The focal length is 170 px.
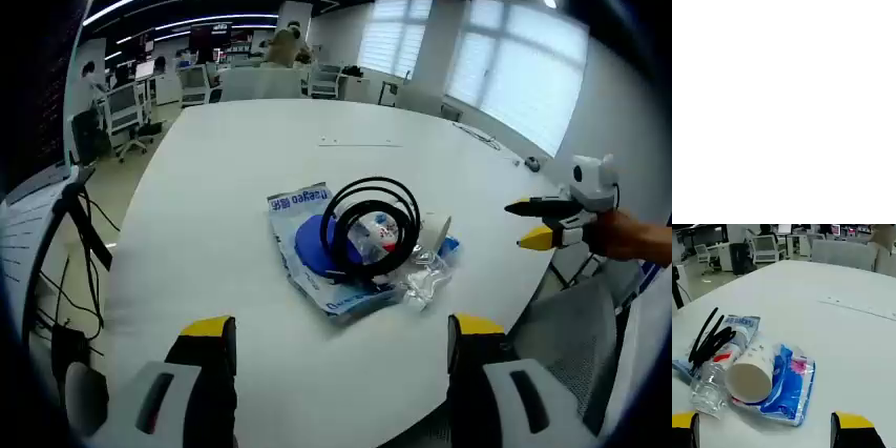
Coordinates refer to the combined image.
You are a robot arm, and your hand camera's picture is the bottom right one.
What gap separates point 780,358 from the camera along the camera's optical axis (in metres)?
0.28

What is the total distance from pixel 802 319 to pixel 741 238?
3.54 metres

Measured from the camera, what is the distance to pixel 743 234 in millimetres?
3097

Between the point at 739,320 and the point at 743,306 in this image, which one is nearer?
the point at 739,320

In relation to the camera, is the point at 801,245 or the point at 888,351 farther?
the point at 801,245

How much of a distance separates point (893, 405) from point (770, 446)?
204 millimetres

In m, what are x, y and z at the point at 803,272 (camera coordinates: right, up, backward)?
(0.109, 0.323, -0.823)

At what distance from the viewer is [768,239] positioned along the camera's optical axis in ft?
8.71

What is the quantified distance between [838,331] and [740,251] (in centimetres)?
362.4

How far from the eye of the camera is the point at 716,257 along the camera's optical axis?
13.050ft

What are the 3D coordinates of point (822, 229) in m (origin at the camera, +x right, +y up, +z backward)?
(0.760, 1.913, -2.579)

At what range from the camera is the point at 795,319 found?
1.456ft

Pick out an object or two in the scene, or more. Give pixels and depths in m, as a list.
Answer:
- white paper cup (751,371): 0.211 m

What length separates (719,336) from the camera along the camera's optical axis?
0.882 feet

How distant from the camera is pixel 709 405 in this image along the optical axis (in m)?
0.21

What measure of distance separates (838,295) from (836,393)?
0.40m

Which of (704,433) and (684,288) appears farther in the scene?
(684,288)

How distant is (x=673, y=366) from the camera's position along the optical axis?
271mm
